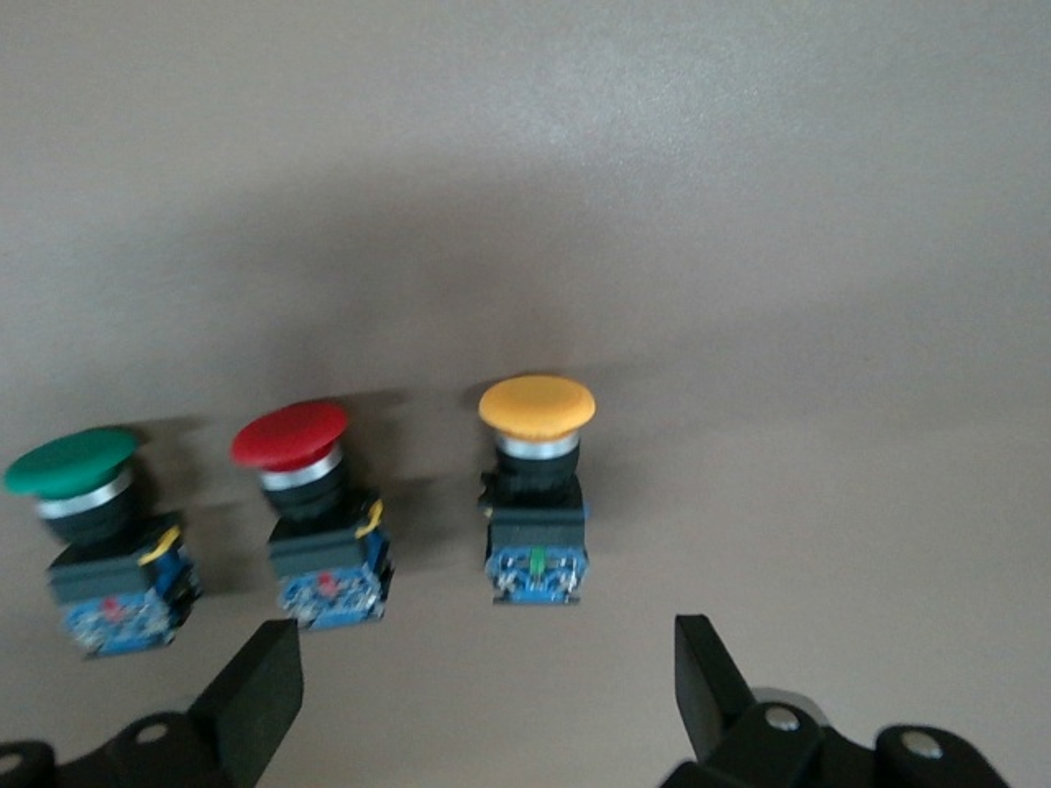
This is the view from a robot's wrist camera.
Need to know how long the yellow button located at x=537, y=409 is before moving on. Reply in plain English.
Somewhere around 3.9 cm.
